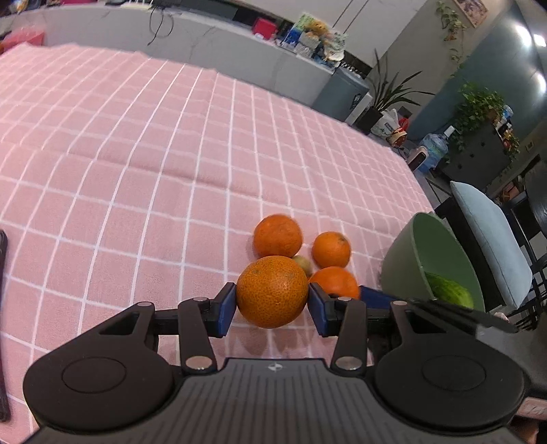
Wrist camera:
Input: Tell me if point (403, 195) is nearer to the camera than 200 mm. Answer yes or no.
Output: No.
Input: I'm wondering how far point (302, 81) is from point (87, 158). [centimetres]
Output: 163.9 cm.
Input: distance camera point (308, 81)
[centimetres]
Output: 150.8 cm.
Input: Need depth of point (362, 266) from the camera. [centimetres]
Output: 30.7 cm.
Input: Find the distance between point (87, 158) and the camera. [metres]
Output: 0.208 m.
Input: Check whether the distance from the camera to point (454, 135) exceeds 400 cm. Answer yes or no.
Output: No.
